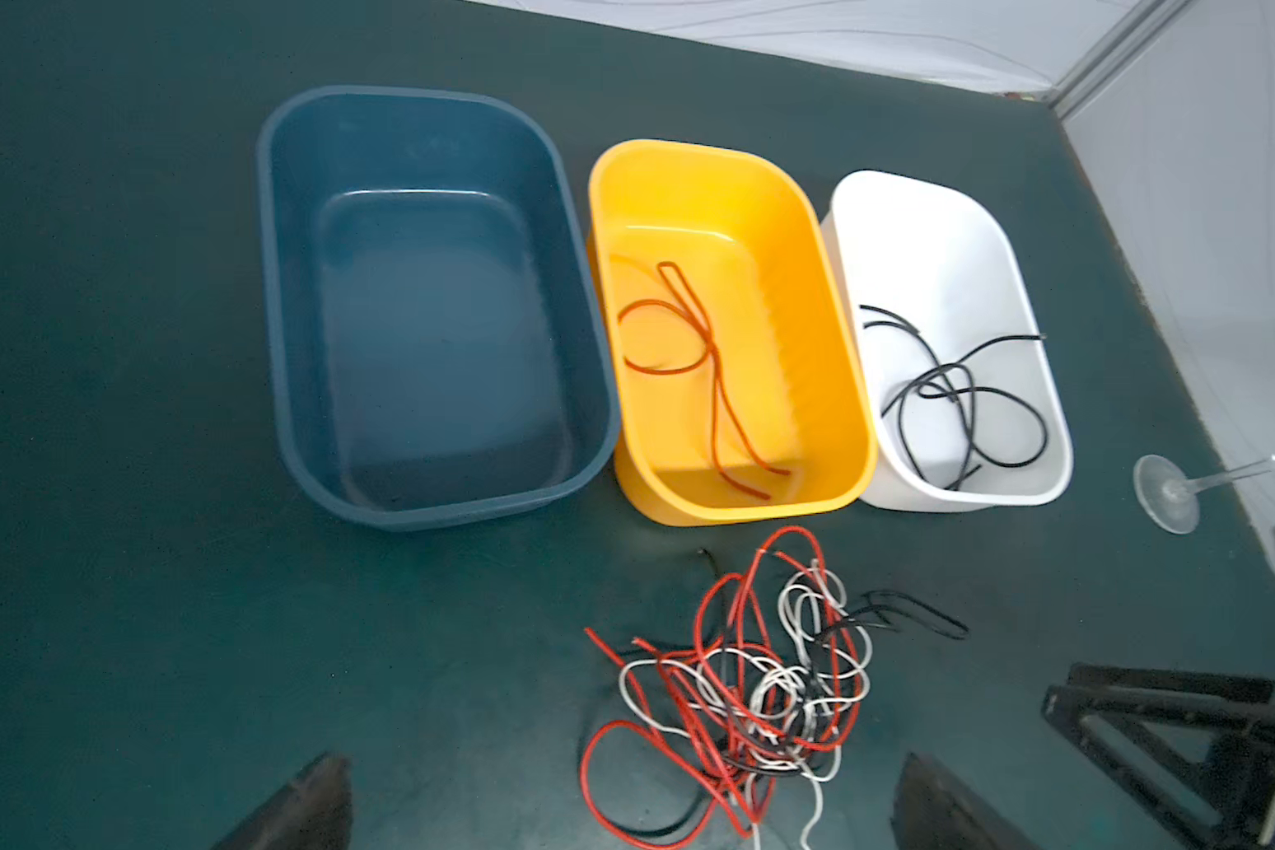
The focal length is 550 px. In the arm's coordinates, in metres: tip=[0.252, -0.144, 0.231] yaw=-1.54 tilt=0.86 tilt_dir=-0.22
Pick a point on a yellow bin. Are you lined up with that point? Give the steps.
Yellow bin: pixel (730, 338)
Going straight down, the gripper lands at: (510, 730)
Offset right in the image: about 0.146 m
Offset up in the image: about 0.251 m
Image right, in the arm's axes = (cos(yaw), sin(yaw)) = (cos(-1.54), sin(-1.54)) = (0.031, -1.000)
Image up, in the arm's axes = (-sin(yaw), cos(yaw)) = (1.000, 0.031)
Move = offset right * image right + offset up * image up = 0.146 * (0.031, -1.000) + 0.251 * (1.000, 0.031) = (0.256, -0.138) m
Target = tip + move = (0.252, -0.144) + (0.256, -0.138) = (0.508, -0.282) m
Length of the move = sqrt(0.256^2 + (-0.138)^2) = 0.291 m
Lined up (within 0.02 m)? 0.291 >= 0.02, so no
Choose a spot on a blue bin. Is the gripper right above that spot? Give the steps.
Blue bin: pixel (445, 396)
Going straight down, the gripper lands at: (510, 730)
Offset right in the image: about -0.051 m
Offset up in the image: about 0.179 m
Image right, in the arm's axes = (cos(yaw), sin(yaw)) = (cos(-1.54), sin(-1.54)) = (0.031, -1.000)
Image up, in the arm's axes = (-sin(yaw), cos(yaw)) = (1.000, 0.031)
Move = offset right * image right + offset up * image up = -0.051 * (0.031, -1.000) + 0.179 * (1.000, 0.031) = (0.177, 0.057) m
Target = tip + move = (0.252, -0.144) + (0.177, 0.057) = (0.429, -0.087) m
Length of the move = sqrt(0.177^2 + 0.057^2) = 0.186 m
Lined up (within 0.02 m)? 0.186 >= 0.02, so no
